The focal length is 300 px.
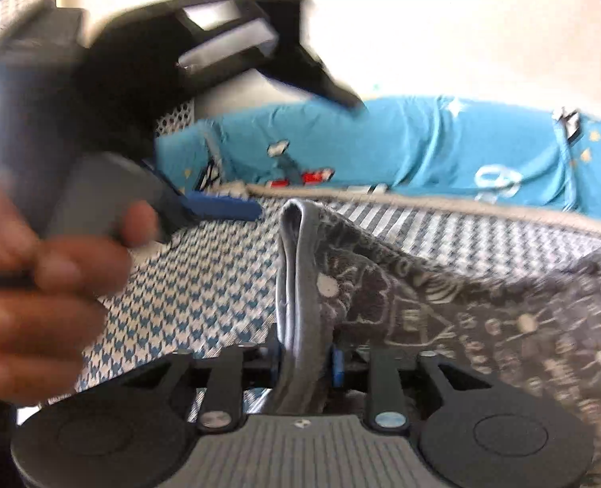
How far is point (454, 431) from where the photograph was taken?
46 millimetres

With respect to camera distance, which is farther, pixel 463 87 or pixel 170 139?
pixel 170 139

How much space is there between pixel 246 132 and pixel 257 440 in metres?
0.57

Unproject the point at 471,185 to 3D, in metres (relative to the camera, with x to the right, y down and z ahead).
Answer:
(0.251, -0.090, 0.386)

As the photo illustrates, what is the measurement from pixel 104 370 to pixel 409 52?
63.7 cm

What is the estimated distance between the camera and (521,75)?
33.5 centimetres

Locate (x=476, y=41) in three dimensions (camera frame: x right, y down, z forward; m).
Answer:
(0.289, -0.345, 0.348)

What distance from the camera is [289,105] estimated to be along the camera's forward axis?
0.51 m

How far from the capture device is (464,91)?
0.41 meters

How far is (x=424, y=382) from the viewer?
73mm

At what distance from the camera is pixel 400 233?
0.37 m

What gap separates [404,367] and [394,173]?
1.343ft

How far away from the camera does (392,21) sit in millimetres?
398

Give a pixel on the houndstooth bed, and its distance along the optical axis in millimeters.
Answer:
(204, 288), 343 millimeters

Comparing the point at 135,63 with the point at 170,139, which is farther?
the point at 170,139

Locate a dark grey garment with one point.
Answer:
(439, 304)

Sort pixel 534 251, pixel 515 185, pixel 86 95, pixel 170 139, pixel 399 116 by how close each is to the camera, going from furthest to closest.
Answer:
pixel 170 139
pixel 399 116
pixel 515 185
pixel 534 251
pixel 86 95

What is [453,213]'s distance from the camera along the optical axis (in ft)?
1.26

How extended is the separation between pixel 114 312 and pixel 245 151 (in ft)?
1.27
